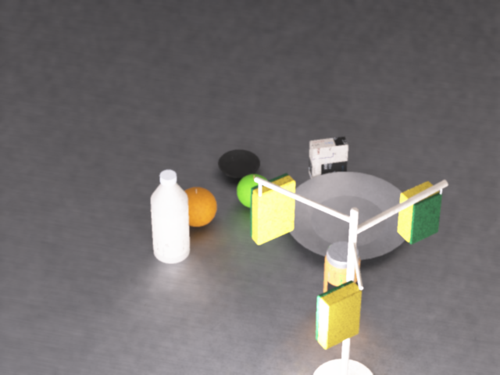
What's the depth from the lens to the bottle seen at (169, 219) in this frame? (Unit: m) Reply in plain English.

I'd say 2.81 m.

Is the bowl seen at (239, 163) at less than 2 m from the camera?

No.

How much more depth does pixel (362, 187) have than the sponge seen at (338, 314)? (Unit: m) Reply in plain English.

0.68 m.

